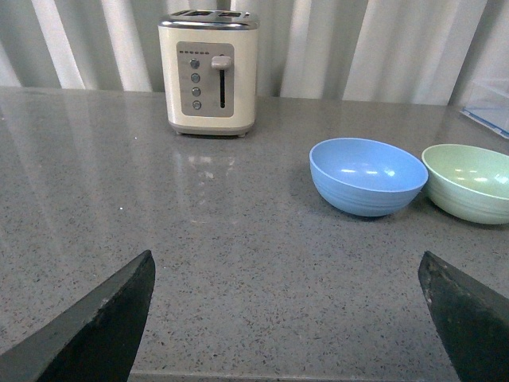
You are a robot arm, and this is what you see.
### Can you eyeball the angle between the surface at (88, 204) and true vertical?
90 deg.

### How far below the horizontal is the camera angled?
31 deg.

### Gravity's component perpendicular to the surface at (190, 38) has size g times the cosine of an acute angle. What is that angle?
87 deg.

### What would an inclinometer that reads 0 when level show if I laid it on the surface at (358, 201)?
73 deg.

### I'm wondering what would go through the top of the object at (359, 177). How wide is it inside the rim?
13 cm.

